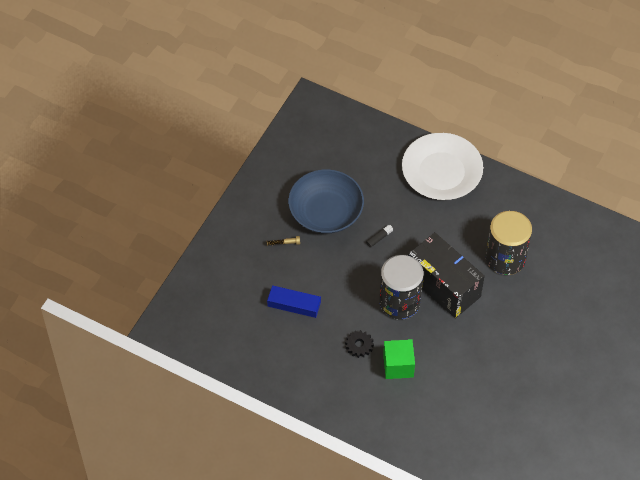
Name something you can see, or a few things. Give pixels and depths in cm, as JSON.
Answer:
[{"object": "box", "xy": [448, 275], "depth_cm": 302.2}, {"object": "can", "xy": [401, 287], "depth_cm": 297.0}]

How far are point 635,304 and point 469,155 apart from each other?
0.427m

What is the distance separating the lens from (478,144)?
4373mm

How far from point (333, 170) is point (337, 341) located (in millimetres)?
346

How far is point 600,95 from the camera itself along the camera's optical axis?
4456 mm

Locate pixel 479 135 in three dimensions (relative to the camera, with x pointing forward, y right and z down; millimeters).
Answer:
(4388, 410, -269)

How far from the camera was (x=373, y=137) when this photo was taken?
3273mm

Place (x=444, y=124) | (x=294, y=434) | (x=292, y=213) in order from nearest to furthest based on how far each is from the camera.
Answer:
(x=294, y=434) → (x=292, y=213) → (x=444, y=124)

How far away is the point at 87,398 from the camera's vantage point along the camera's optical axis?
9.411 feet

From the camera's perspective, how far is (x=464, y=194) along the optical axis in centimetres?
317.9

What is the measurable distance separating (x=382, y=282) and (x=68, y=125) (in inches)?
64.58

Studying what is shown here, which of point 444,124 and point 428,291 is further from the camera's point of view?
point 444,124

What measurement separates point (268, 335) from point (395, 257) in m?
0.268

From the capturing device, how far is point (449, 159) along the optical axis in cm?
324.2

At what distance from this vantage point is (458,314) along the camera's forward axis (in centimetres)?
306.0

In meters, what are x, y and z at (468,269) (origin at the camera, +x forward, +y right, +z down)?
(3.028, 0.263, 0.052)

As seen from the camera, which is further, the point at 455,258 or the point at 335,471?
the point at 455,258

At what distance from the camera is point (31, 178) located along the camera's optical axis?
14.152ft
